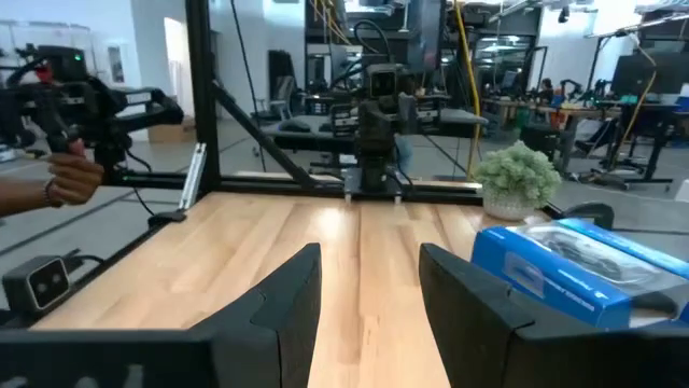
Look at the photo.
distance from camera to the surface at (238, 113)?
Looks like 71.5 centimetres.
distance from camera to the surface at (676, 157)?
Looks like 478.1 centimetres.
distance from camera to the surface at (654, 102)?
Looks like 364.3 centimetres.
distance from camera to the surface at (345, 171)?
Looks like 88.3 centimetres.
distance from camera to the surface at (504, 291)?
Looks like 7.2 centimetres.
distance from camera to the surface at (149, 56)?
Looks like 494.0 centimetres.
